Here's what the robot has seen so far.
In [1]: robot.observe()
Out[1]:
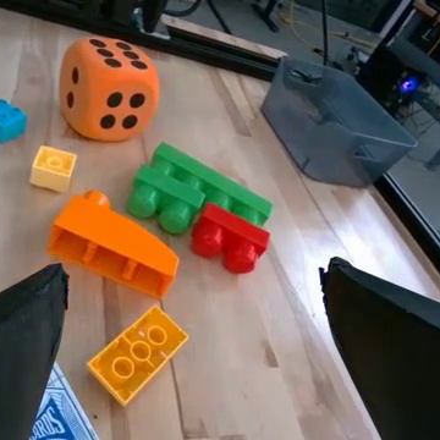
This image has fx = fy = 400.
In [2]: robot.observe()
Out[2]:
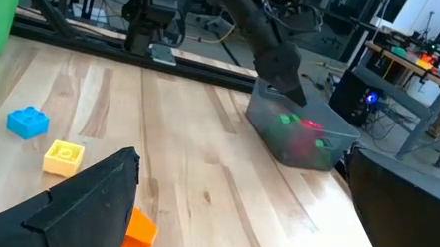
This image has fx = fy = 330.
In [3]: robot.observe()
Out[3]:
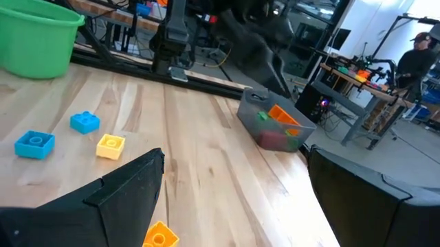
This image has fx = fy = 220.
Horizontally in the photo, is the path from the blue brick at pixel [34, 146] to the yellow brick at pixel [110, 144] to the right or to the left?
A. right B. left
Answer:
A
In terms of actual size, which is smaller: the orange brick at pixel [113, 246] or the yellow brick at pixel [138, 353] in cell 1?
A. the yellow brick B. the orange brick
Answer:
A
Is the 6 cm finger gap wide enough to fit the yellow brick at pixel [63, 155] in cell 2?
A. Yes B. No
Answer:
A
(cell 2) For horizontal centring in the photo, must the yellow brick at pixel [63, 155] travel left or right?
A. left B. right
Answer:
B
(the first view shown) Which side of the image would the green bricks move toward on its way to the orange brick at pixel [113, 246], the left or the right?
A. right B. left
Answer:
B
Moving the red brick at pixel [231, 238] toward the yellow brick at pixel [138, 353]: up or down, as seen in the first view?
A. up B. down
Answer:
B
